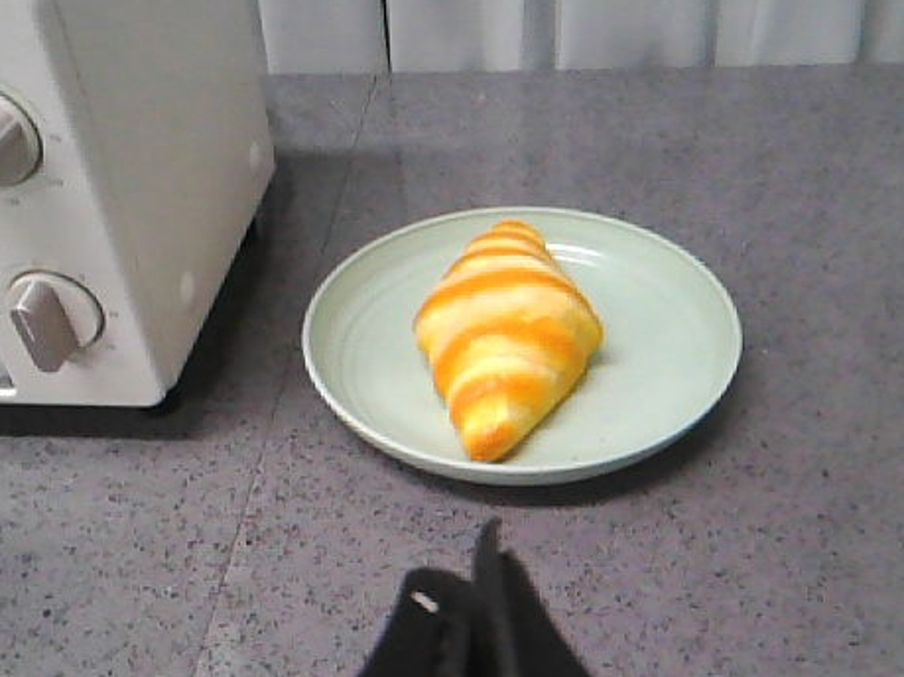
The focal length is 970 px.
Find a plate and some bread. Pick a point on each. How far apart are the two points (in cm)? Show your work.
Plate: at (662, 369), depth ≈ 44.2 cm
Bread: at (509, 333), depth ≈ 40.8 cm
Offset across the image ≈ 7.4 cm
Depth offset = 44.2 − 40.8 = 3.4 cm
Straight-line distance = √(offset across the image² + depth offset²) = √(7.4² + 3.4²) = 8.1 cm
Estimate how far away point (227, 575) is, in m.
0.371
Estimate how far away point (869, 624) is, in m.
0.343
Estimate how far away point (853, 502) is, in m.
0.386
